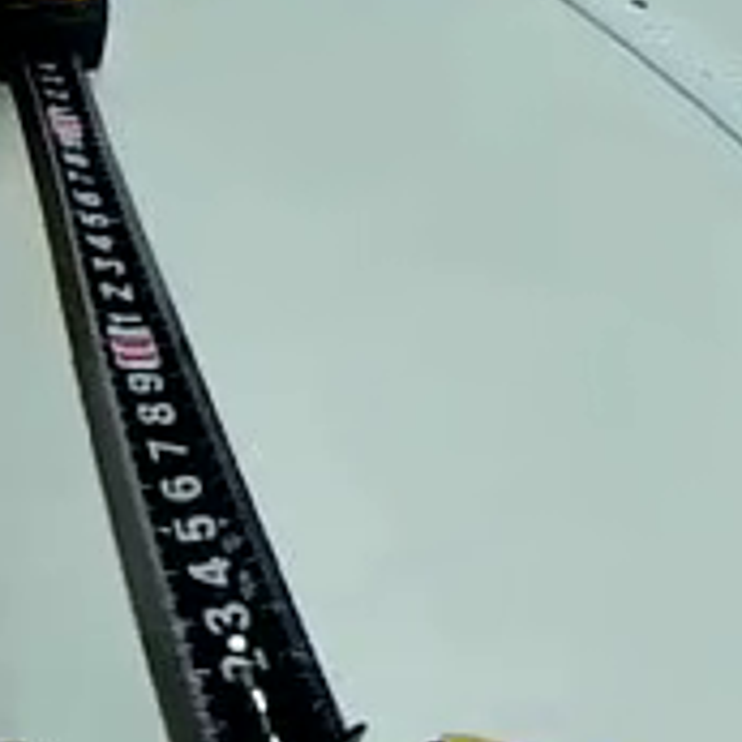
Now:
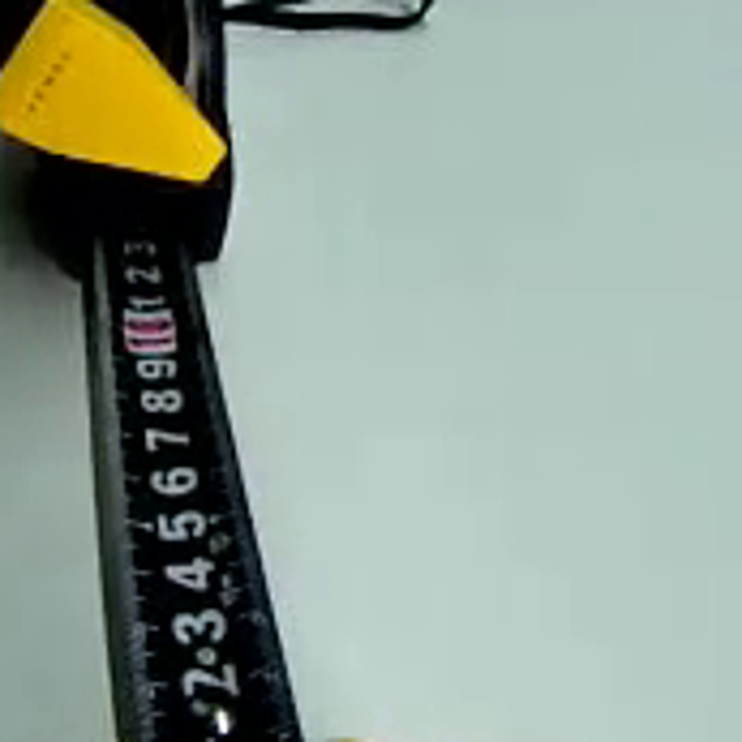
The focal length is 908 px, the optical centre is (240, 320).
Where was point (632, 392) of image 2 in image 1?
[391, 124]
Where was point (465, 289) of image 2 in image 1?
[275, 75]
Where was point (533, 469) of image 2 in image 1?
[323, 161]
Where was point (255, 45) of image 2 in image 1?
out of view
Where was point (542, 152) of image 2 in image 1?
[332, 1]
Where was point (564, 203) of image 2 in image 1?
[346, 29]
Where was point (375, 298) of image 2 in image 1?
[214, 81]
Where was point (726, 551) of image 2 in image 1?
[457, 200]
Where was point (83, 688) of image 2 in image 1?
[49, 276]
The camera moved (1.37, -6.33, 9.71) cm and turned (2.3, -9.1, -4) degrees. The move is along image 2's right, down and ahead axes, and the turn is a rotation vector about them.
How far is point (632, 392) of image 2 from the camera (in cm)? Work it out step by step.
Match in image 1: (391, 124)
Lens distortion: too large to triangulate
Estimated depth: about 18.4 cm
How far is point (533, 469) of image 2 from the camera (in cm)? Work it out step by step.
Match in image 1: (323, 161)
Lens distortion: too large to triangulate
Estimated depth: about 16.9 cm
